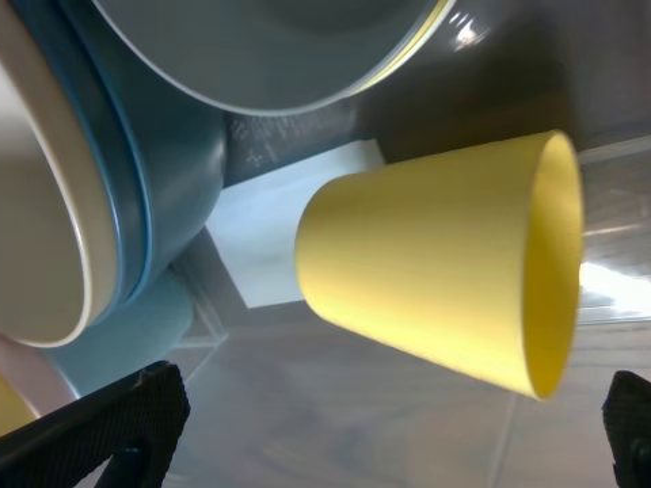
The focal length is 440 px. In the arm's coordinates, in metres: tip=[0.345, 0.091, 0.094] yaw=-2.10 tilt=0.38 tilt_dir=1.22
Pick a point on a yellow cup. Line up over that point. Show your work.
Yellow cup: pixel (440, 236)
Spot straight below the gripper: (431, 320)
Gap right in the image ≈ -0.001 m
Gap up in the image ≈ 0.023 m
Image right, in the arm's axes = (cos(yaw), sin(yaw)) = (cos(-2.10), sin(-2.10)) = (-0.505, -0.863)
Image up, in the arm's axes = (-sin(yaw), cos(yaw)) = (0.863, -0.505)
Move = gap right × image right + gap up × image up = -0.001 × (-0.505, -0.863) + 0.023 × (0.863, -0.505) = (0.020, -0.011) m
Goal = tip + move = (0.345, 0.091) + (0.020, -0.011) = (0.365, 0.080) m
Distance to move = √(0.020² + (-0.011)²) = 0.023 m
Lined up before the move (within 0.02 m)? 0.023 ≥ 0.02, so no
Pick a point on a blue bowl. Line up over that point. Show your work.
Blue bowl: pixel (171, 124)
Spot straight below the gripper: (431, 320)
Gap right in the image ≈ -0.099 m
Gap up in the image ≈ 0.041 m
Image right, in the arm's axes = (cos(yaw), sin(yaw)) = (cos(-2.10), sin(-2.10)) = (-0.505, -0.863)
Image up, in the arm's axes = (-sin(yaw), cos(yaw)) = (0.863, -0.505)
Move = gap right × image right + gap up × image up = -0.099 × (-0.505, -0.863) + 0.041 × (0.863, -0.505) = (0.085, 0.065) m
Goal = tip + move = (0.345, 0.091) + (0.085, 0.065) = (0.430, 0.156) m
Distance to move = √(0.085² + 0.065²) = 0.107 m
Lined up before the move (within 0.02 m)? 0.107 ≥ 0.02, so no
